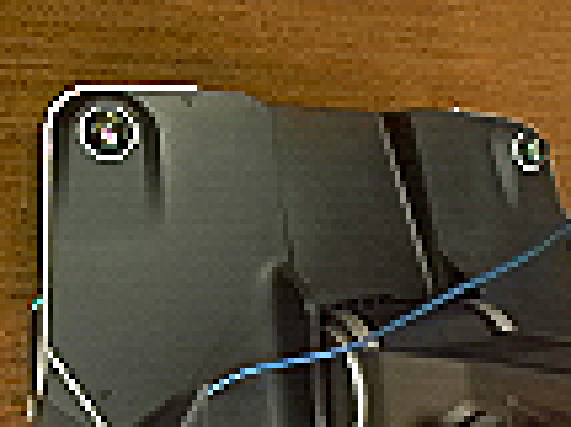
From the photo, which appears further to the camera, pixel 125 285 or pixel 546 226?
pixel 546 226

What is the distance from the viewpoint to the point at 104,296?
0.424 meters

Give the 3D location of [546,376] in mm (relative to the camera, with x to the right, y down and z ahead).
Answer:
(138, 86, 262)

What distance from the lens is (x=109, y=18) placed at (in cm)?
75.9

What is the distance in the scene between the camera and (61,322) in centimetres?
40.8

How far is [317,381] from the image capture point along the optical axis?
0.425 metres

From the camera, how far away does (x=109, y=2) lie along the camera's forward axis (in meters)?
0.762

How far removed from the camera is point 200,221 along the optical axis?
0.469 metres

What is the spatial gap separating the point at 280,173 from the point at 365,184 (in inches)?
4.46

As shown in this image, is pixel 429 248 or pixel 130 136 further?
pixel 429 248

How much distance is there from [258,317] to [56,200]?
213 millimetres

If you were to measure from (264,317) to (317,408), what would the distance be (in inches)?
3.62

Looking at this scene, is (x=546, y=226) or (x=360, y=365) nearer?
(x=360, y=365)

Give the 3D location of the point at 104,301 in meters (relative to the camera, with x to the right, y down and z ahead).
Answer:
(-0.159, 0.077, 0.423)

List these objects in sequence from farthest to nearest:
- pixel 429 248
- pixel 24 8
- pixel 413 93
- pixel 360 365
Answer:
pixel 413 93
pixel 24 8
pixel 429 248
pixel 360 365

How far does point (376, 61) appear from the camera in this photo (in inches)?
36.40

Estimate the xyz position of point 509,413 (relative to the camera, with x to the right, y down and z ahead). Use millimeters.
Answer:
(125, 111, 276)

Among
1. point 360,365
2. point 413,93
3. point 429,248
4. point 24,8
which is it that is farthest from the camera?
point 413,93

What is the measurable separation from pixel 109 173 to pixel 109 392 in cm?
19.3

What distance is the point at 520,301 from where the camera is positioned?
60.3 centimetres

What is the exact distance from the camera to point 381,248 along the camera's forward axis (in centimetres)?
57.5

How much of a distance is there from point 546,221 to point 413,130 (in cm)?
22.6

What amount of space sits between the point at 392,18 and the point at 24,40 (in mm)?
657
